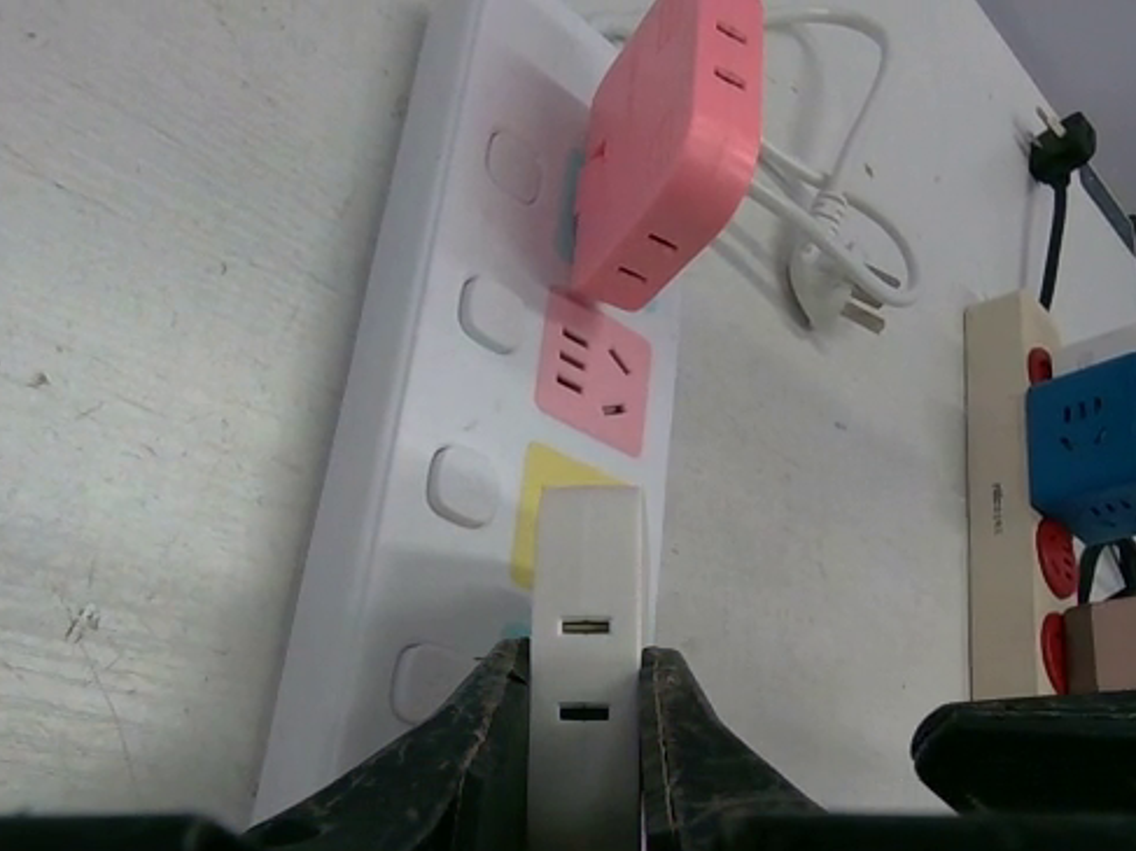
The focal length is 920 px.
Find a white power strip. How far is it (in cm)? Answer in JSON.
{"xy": [446, 451], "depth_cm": 18.6}
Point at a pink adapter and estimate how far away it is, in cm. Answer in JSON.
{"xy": [675, 117], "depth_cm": 18.1}
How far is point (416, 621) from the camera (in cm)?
17.8
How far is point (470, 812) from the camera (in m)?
0.080
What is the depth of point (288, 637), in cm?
18.9
